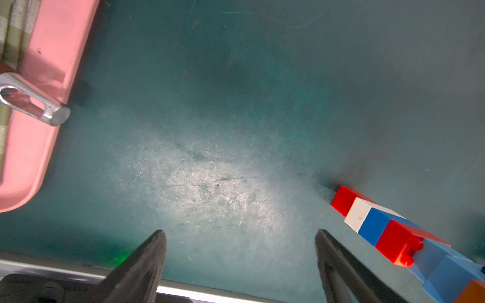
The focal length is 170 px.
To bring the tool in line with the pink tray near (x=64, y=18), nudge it left.
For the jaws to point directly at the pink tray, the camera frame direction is up.
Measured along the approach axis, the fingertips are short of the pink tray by 94 mm.
